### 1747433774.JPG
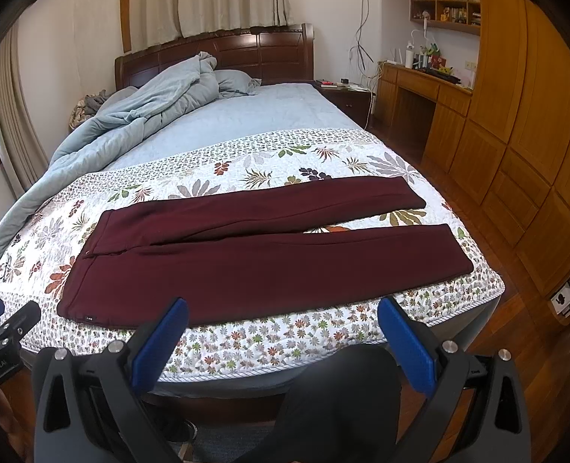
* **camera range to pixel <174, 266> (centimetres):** 39.6
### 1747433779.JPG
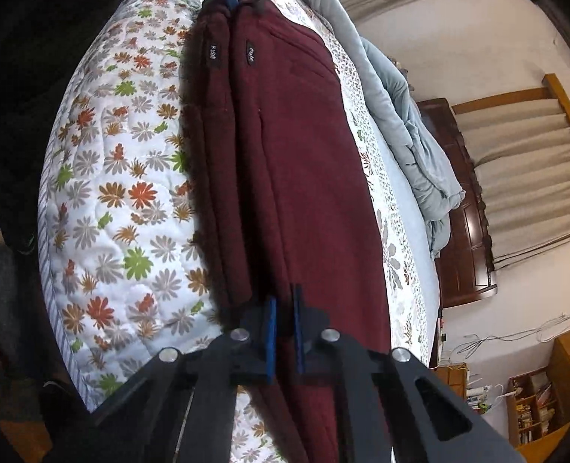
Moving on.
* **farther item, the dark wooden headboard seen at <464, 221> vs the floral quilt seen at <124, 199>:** dark wooden headboard
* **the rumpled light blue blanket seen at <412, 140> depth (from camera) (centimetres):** 91.9
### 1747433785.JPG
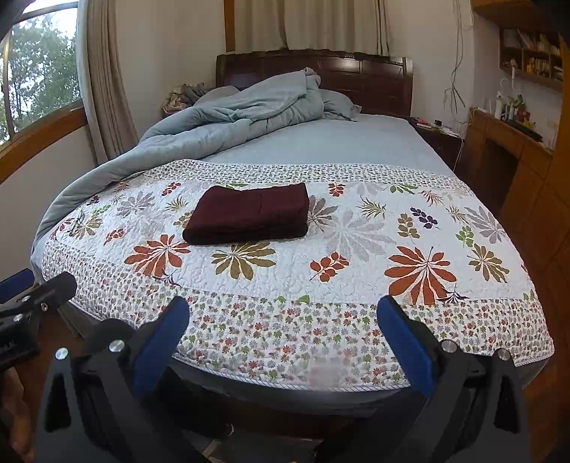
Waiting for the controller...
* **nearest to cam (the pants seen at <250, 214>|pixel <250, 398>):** pixel <250, 398>
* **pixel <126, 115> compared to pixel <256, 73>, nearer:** pixel <126, 115>
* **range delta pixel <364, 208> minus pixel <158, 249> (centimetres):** 8.9
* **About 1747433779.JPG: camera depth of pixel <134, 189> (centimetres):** 8.8
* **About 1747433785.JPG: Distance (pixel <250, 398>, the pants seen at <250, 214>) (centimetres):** 45.3
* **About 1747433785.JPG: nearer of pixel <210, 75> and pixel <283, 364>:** pixel <283, 364>
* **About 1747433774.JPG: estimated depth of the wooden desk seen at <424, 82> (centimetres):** 127.2
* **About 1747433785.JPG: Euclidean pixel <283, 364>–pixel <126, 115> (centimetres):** 186.3
